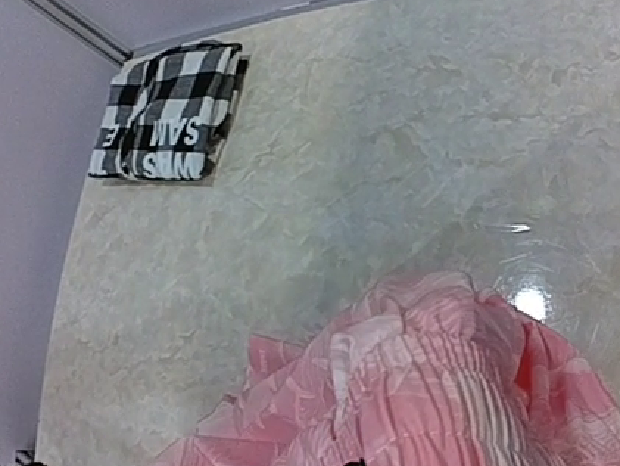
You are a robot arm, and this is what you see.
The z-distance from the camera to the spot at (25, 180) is 74.1 cm.
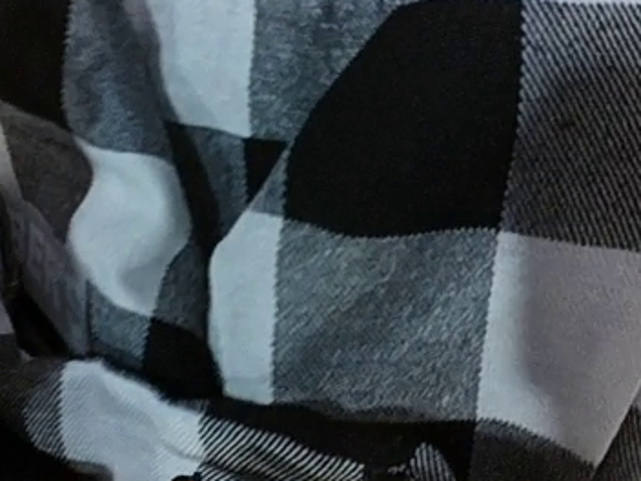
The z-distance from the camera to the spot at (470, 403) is 11.3 cm.
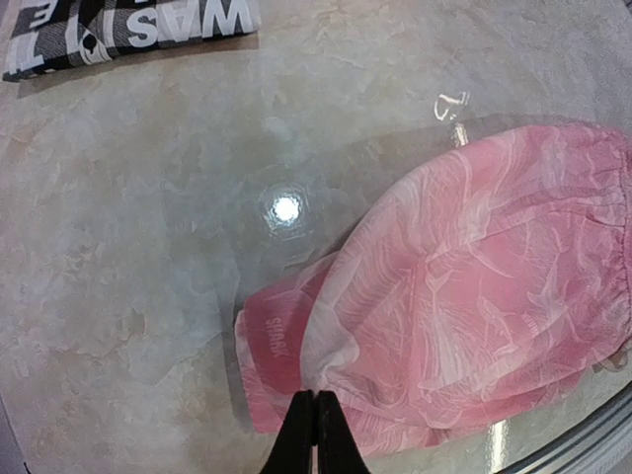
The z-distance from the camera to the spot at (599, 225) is 26.7 cm.
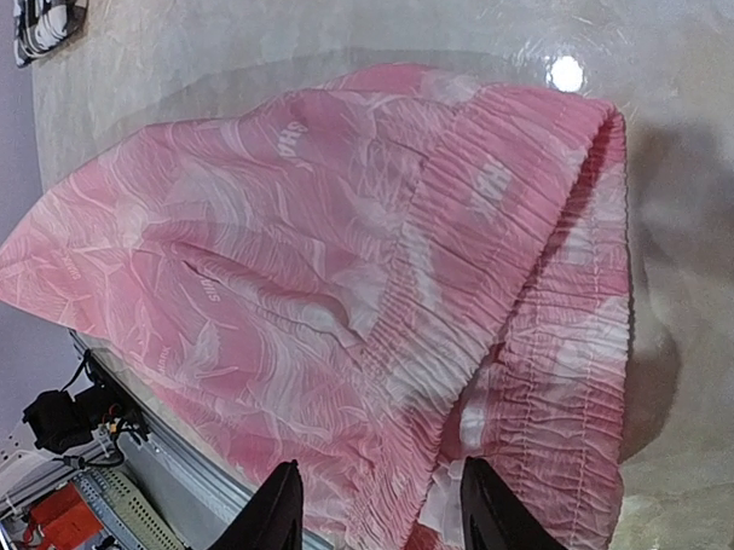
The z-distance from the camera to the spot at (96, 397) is 52.0 cm.
